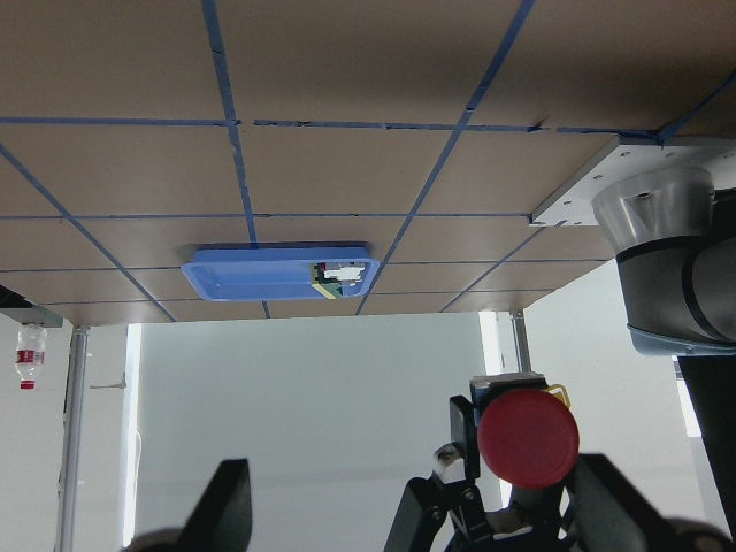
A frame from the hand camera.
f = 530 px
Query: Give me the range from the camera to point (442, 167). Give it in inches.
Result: 25.9
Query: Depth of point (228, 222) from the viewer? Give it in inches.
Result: 30.5
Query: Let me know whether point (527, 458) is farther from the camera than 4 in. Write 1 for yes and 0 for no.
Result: 1
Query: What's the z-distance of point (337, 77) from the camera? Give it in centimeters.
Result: 47.5
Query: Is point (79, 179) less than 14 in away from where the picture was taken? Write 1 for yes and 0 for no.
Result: 0
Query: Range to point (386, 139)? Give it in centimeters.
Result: 58.6
